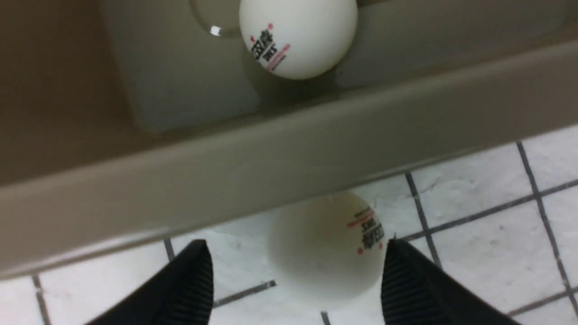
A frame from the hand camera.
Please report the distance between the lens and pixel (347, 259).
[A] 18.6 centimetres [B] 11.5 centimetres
B
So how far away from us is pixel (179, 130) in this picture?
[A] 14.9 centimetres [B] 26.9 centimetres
A
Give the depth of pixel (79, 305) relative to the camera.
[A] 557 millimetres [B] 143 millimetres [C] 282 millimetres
B
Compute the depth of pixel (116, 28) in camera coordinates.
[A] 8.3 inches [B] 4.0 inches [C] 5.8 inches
C
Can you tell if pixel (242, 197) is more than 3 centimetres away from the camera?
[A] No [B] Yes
B
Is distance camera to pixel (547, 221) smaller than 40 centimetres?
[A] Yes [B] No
A
